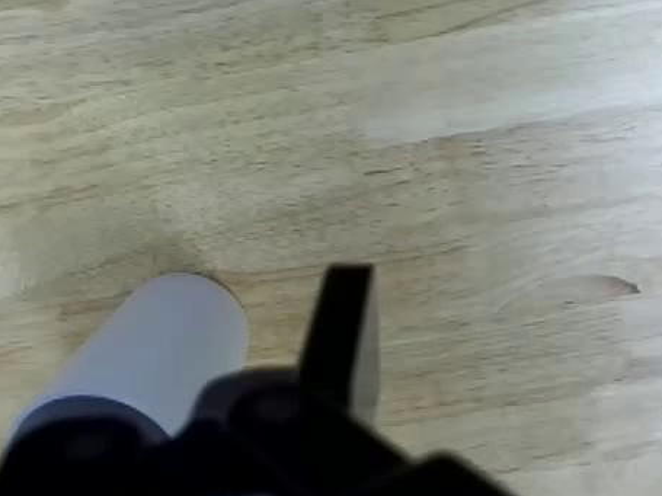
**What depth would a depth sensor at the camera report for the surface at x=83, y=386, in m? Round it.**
~0.47 m

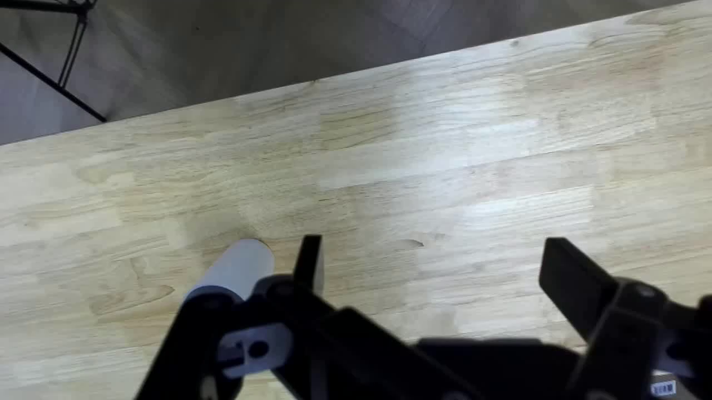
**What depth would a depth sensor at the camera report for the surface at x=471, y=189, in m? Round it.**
~0.52 m

